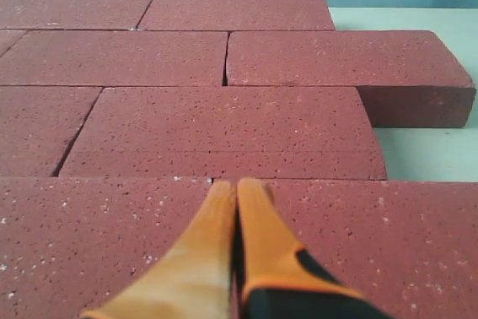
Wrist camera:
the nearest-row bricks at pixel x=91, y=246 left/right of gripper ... left
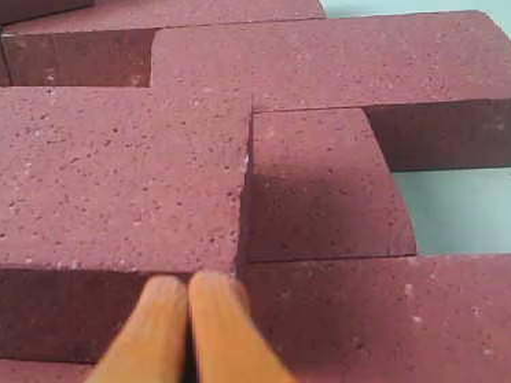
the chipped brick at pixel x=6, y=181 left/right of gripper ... left
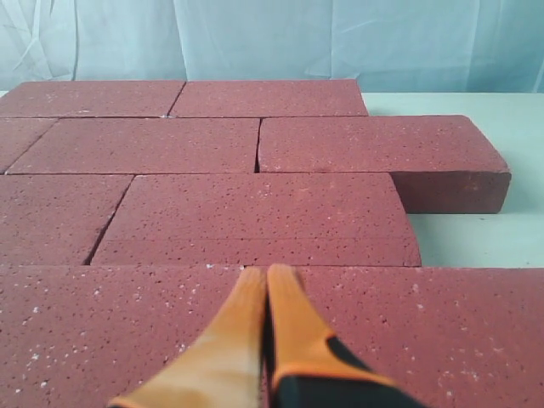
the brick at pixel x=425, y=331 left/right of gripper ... right
